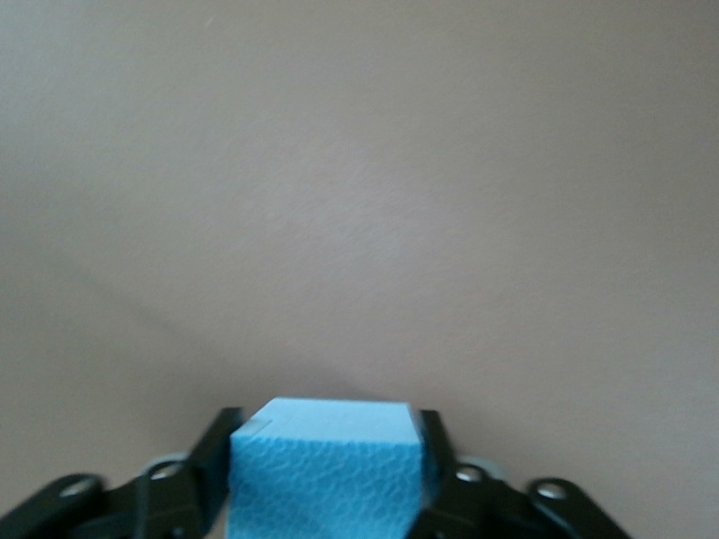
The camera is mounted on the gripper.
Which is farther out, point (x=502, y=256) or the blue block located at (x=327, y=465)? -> point (x=502, y=256)
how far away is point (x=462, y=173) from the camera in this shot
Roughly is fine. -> ~20 cm
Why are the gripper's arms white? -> They aren't white; they're black.
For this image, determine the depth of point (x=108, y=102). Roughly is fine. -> ~21 cm
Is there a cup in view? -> No, there's no cup.
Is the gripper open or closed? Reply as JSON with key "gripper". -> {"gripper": "open"}
